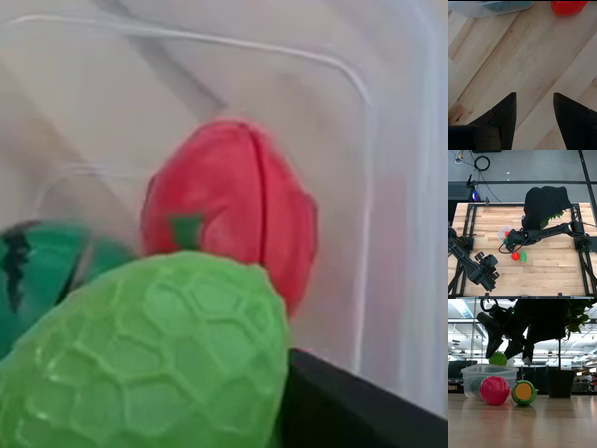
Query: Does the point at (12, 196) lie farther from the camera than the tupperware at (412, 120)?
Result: Yes
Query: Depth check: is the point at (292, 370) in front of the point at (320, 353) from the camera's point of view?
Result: Yes
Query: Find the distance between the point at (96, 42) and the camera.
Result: The camera sees the point at (96, 42) at a depth of 26.5 cm.
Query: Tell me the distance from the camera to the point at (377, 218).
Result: The distance from the camera to the point at (377, 218) is 25.4 cm.
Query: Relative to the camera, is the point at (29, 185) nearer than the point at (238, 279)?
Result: No
